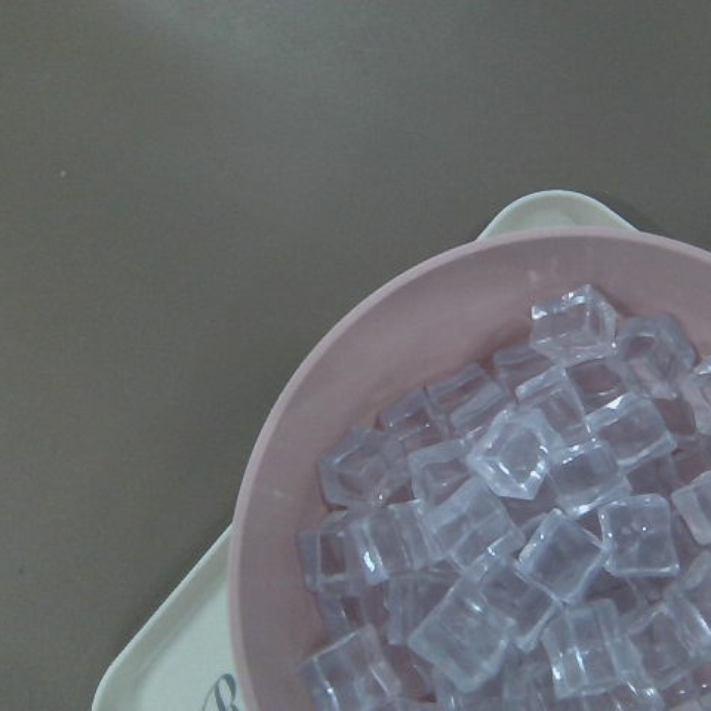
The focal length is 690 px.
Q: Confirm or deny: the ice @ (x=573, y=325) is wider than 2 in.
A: No
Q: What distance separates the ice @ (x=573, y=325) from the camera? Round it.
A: The camera is 24 cm from the ice @ (x=573, y=325).
